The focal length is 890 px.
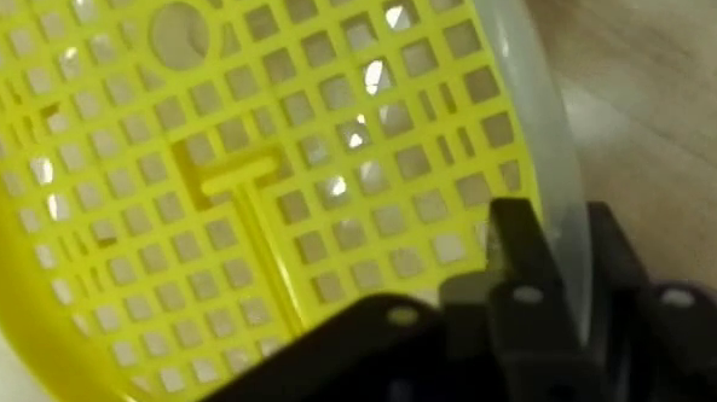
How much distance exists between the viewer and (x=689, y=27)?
26.9 centimetres

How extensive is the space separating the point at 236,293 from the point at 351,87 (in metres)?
0.06

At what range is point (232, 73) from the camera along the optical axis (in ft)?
0.71

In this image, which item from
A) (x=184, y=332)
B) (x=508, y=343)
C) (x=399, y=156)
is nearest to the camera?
(x=508, y=343)

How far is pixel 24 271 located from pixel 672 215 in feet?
0.66

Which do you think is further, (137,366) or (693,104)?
(693,104)

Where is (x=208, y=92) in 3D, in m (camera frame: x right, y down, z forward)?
(-0.037, -0.027, 0.221)

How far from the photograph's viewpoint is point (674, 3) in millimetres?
267

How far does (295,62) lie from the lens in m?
0.21

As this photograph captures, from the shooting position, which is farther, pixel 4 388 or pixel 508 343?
pixel 4 388

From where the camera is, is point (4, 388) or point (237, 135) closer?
point (237, 135)

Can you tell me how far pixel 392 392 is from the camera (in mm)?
117

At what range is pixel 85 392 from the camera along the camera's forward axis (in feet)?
0.84

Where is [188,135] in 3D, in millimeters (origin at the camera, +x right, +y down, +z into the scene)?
(-43, -17, 227)

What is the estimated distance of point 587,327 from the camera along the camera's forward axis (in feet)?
0.50

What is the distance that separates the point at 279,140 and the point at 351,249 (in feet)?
0.11

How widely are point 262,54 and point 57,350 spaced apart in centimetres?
10.9

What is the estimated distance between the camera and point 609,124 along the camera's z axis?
11.10 inches

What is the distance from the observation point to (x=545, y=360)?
10.5 centimetres

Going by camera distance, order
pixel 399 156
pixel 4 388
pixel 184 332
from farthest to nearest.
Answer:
pixel 4 388 > pixel 184 332 > pixel 399 156

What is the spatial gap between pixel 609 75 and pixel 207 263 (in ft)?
0.46

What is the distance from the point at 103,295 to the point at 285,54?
0.09 metres

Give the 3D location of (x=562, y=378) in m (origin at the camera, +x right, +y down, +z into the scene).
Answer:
(0.023, 0.020, 0.101)
